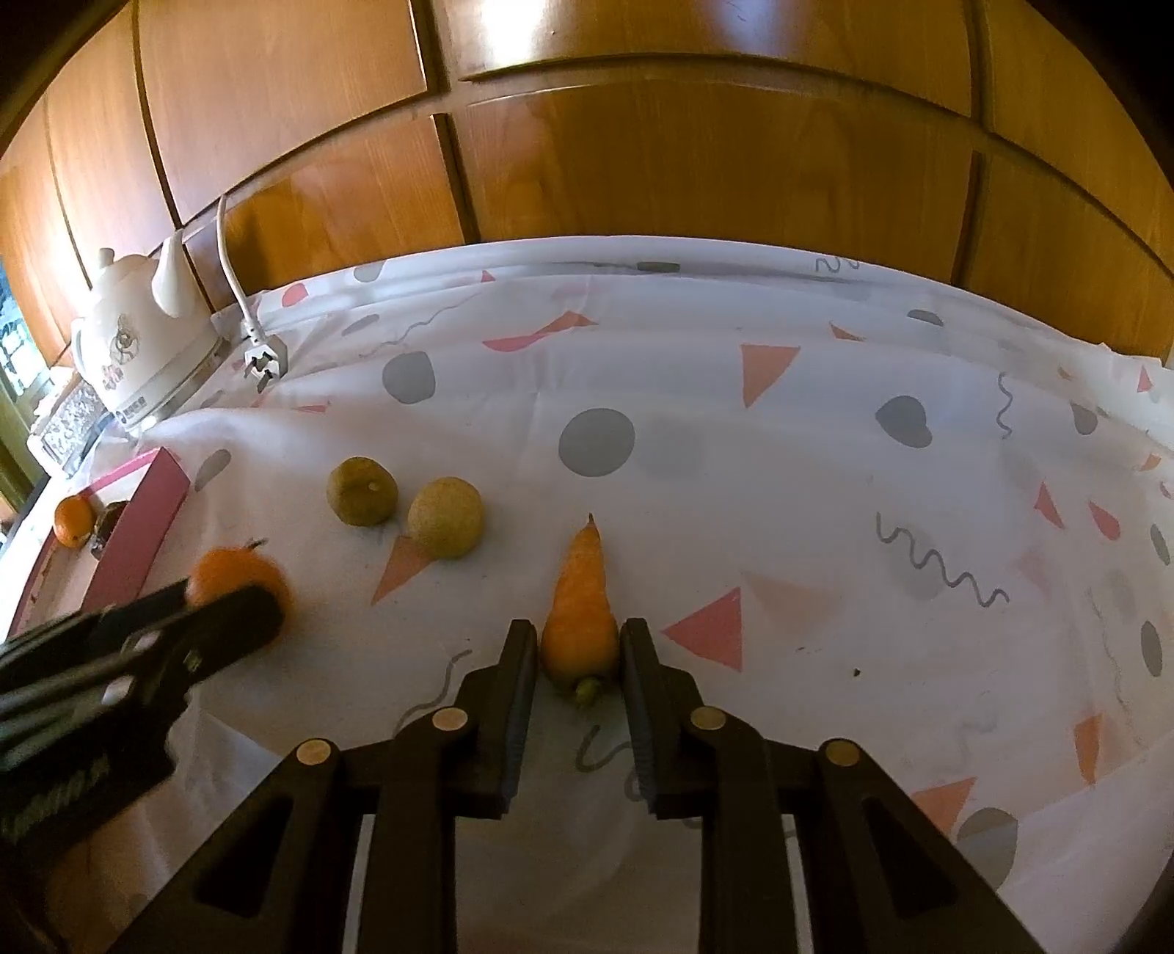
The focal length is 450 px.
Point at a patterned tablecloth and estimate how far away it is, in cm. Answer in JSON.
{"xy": [808, 478], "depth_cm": 15.0}
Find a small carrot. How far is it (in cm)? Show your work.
Location: (580, 602)
Edges: (548, 611), (610, 608)
Apparent span = √((610 - 548)² + (611 - 608)²) = 62 px
Actual span ≈ 1.7 cm
Depth = focal length · actual span / apparent span = 450 · 1.7 / 62 = 12.3 cm
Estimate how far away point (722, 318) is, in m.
0.223
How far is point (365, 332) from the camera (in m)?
0.277
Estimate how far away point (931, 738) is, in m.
0.087
